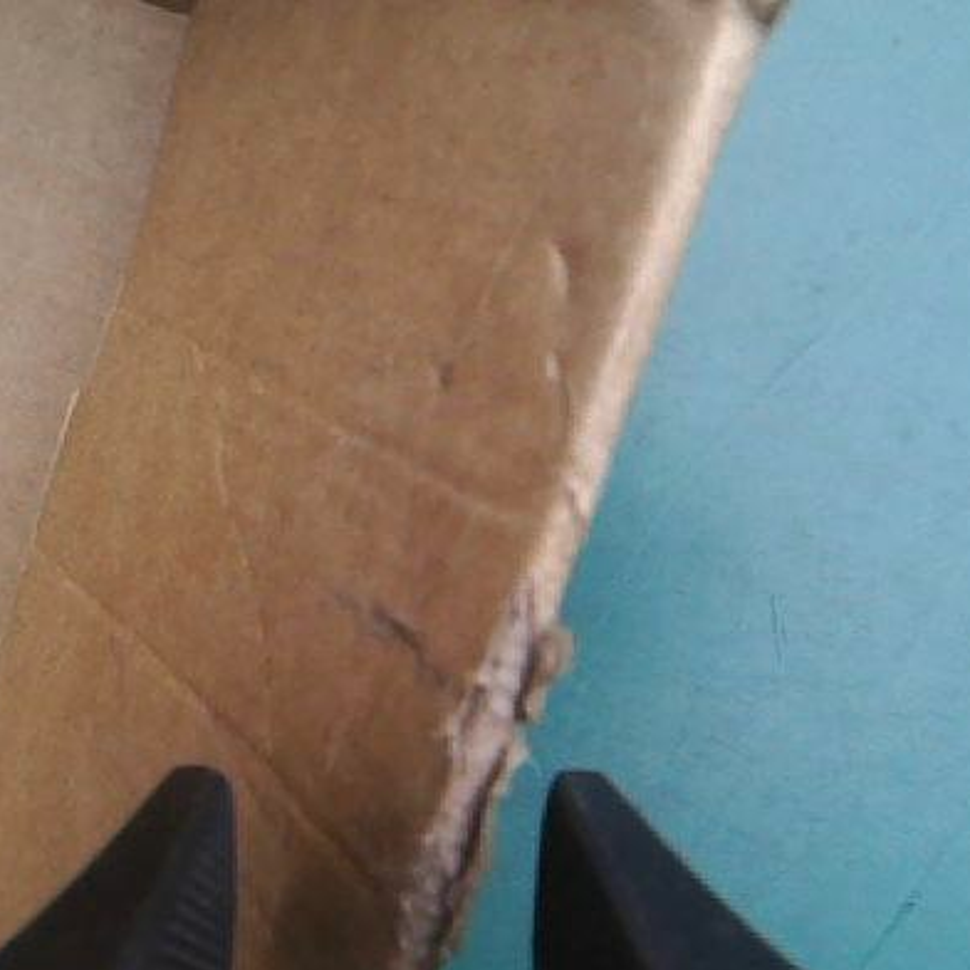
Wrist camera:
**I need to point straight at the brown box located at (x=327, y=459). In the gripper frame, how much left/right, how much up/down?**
Shift 0.6 cm left and 3.5 cm up.

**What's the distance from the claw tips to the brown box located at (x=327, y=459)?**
The gap is 4.2 cm.

